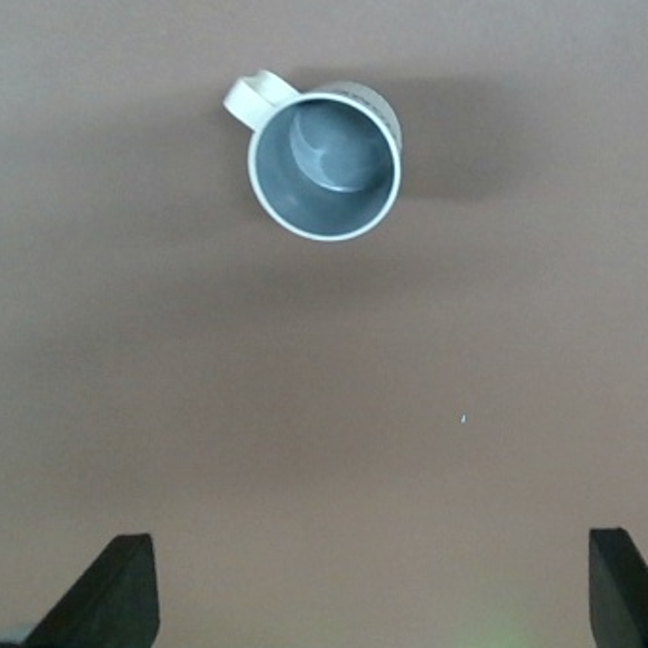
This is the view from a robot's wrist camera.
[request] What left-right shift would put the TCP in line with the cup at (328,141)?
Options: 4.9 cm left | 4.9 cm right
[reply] 4.9 cm left
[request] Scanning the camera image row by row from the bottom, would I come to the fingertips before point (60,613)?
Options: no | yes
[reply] no
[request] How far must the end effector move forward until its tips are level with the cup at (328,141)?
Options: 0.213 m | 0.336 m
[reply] 0.336 m
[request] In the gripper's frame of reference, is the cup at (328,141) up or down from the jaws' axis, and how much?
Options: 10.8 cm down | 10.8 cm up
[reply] 10.8 cm up
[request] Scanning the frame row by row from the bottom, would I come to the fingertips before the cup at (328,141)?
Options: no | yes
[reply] yes
